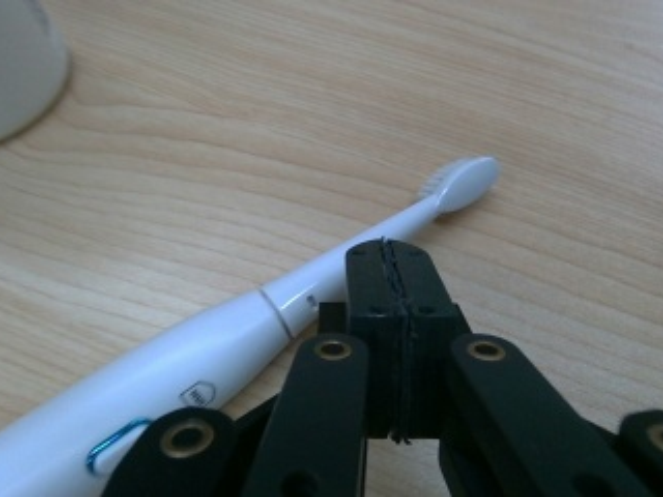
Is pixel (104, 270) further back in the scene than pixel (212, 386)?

Yes.

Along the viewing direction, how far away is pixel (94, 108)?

17.2 cm.

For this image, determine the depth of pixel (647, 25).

18.2 cm.

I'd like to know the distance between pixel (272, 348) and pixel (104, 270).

7.1 cm.

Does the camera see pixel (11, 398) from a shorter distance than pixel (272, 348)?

No.

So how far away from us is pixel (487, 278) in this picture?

13.2 cm.

